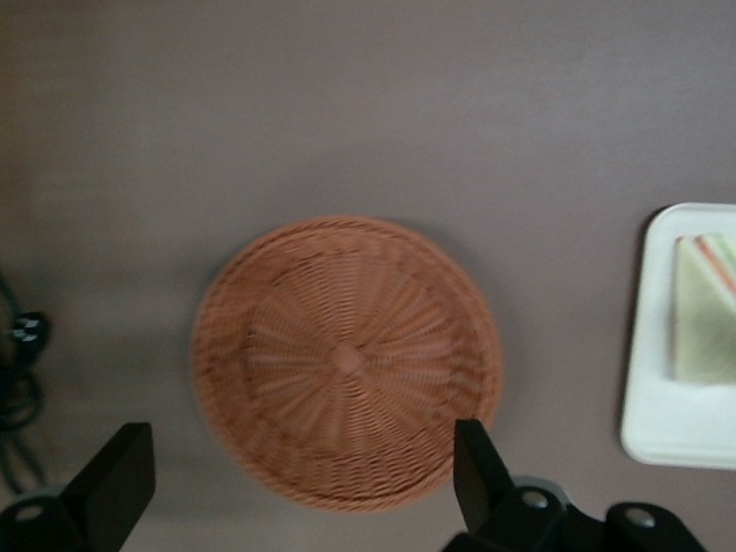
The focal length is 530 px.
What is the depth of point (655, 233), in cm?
50.0
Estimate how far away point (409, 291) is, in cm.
52.1
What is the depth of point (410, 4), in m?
0.49
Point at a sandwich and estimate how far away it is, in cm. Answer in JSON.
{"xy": [725, 317], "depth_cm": 50.4}
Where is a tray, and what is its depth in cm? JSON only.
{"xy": [706, 437], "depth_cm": 53.2}
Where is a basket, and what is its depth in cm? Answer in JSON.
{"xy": [347, 363], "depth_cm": 53.9}
